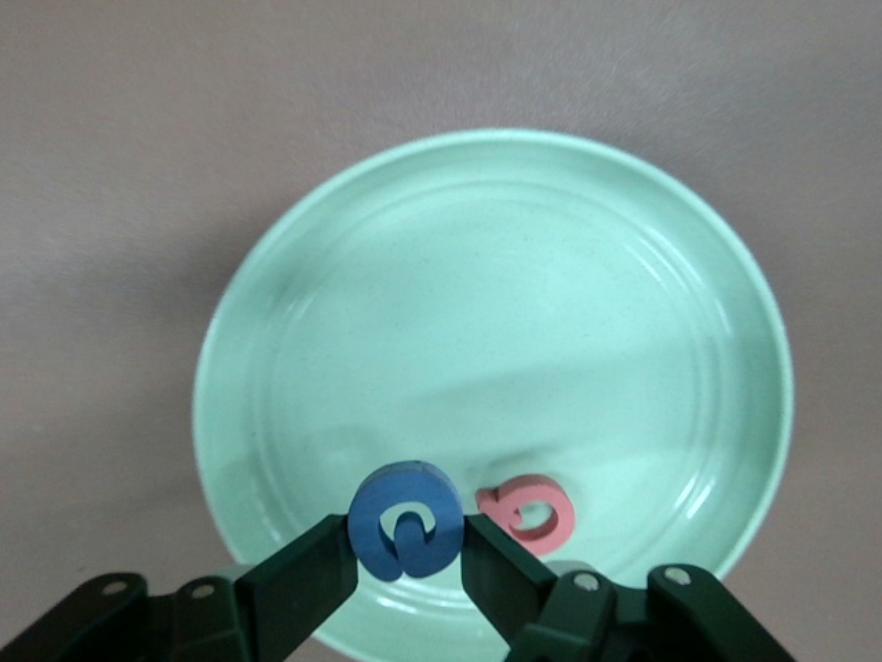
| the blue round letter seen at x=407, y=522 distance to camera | 14.6 cm |
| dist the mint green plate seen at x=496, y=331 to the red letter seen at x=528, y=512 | 7.4 cm |
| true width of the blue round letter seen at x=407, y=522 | 3.2 cm |
